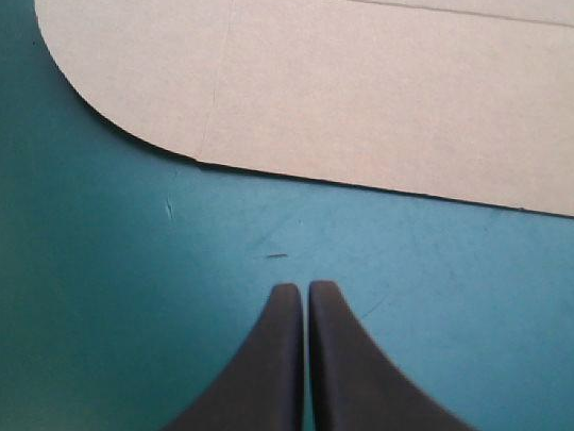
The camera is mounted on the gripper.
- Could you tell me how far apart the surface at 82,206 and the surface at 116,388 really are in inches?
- 3.0 inches.
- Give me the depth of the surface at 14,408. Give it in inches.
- 8.2 inches.
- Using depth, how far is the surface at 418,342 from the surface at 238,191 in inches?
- 3.9 inches.
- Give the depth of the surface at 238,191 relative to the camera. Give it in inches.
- 9.2 inches.
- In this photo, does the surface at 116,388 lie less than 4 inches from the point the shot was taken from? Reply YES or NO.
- NO.
